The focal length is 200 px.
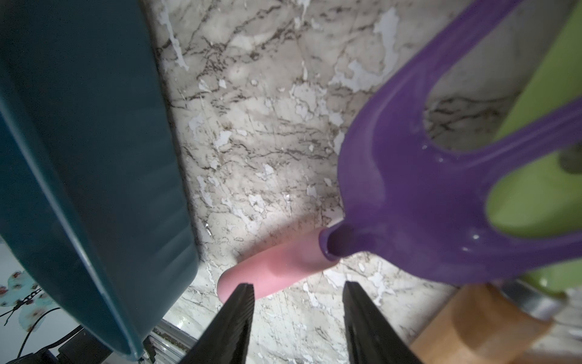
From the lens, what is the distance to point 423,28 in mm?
67

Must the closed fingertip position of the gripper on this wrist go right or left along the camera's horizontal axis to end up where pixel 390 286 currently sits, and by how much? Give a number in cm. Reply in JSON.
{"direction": "right", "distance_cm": 4.8}

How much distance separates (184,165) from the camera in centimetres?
14.3

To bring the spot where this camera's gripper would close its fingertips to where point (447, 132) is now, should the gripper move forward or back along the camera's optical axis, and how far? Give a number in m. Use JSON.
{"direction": "back", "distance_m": 0.020}

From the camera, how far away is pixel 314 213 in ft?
0.368

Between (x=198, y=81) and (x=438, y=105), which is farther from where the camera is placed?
(x=198, y=81)

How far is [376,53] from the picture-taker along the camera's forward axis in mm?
74

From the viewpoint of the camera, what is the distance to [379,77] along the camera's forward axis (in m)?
0.077

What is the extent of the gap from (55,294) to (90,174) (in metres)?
0.177

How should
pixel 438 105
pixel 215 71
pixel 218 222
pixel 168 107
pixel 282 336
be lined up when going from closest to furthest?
1. pixel 438 105
2. pixel 215 71
3. pixel 168 107
4. pixel 218 222
5. pixel 282 336

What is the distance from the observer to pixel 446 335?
0.304 ft

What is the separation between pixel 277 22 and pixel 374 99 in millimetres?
50

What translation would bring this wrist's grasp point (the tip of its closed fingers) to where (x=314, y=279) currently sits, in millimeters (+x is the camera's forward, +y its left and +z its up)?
(37, -9, -9)

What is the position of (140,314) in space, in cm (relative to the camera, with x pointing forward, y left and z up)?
(12.8, 9.6, -7.8)

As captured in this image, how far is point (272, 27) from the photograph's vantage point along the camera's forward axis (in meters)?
0.086

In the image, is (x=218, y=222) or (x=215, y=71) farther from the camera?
(x=218, y=222)

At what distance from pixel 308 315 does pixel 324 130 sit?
0.413 ft

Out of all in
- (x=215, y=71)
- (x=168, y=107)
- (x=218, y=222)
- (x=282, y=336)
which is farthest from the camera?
(x=282, y=336)

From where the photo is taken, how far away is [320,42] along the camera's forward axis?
0.081m

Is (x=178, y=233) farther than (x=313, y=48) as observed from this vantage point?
Yes

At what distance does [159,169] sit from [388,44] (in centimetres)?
13.3

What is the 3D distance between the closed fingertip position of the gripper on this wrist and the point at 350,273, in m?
0.037

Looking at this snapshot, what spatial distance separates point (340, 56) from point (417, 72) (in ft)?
0.092

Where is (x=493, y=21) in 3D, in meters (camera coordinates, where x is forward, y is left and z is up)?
(0.060, -0.059, 0.044)

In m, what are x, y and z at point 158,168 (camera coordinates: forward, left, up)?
(0.123, 0.081, 0.007)

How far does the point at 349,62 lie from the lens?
79 millimetres

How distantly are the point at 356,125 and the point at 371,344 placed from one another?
0.237 feet
